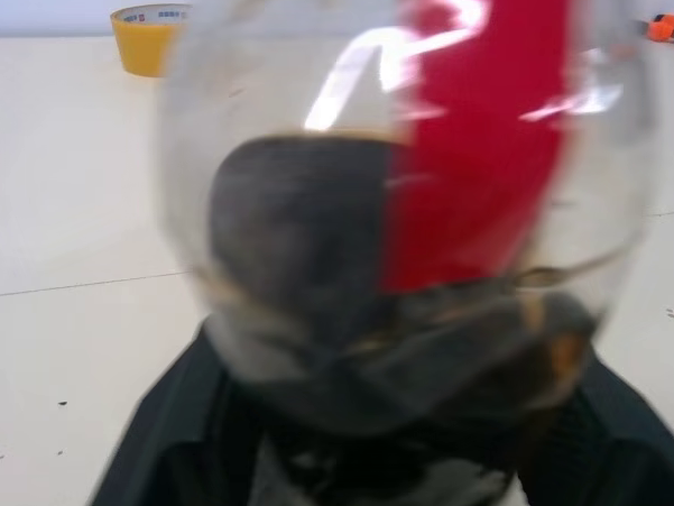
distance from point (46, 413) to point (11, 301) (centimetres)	6.1
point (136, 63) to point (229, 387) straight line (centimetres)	38.6
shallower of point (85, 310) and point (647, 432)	point (647, 432)
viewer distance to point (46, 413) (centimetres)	12.9
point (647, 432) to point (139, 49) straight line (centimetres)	40.7
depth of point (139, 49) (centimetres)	36.0
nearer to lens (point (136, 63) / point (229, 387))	point (229, 387)
